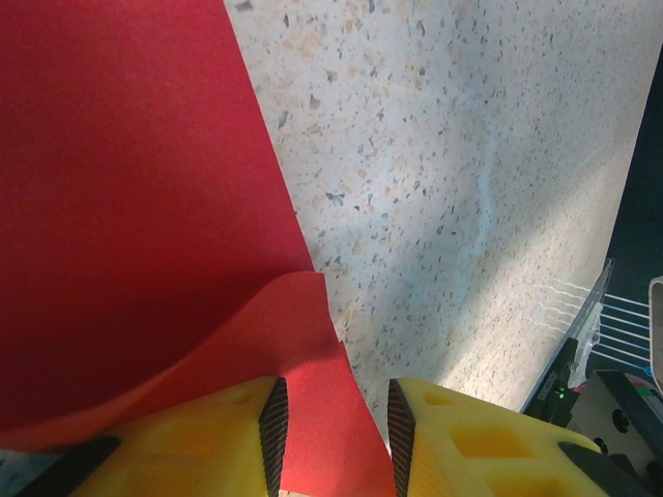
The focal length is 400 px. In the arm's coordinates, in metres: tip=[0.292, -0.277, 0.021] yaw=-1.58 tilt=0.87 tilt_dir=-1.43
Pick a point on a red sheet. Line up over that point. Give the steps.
Red sheet: at (148, 220)
Going straight down, the gripper lands at: (302, 375)
Gap right in the picture ≈ -0.031 m
Gap up in the picture ≈ 0.047 m
Picture right, in the arm's axes = (cos(yaw), sin(yaw)) = (cos(-1.58), sin(-1.58)) = (-0.009, -1.000)
Picture up, in the arm's axes = (-sin(yaw), cos(yaw)) = (1.000, -0.009)
Move = gap right * picture right + gap up * picture up = -0.031 * (-0.009, -1.000) + 0.047 * (1.000, -0.009) = (0.047, 0.031) m
New position = tip + move = (0.292, -0.277) + (0.047, 0.031) = (0.339, -0.246) m
Length of the move = sqrt(0.047^2 + 0.031^2) = 0.056 m
Lined up to begin with (within 0.02 m)? 0.056 >= 0.02, so no
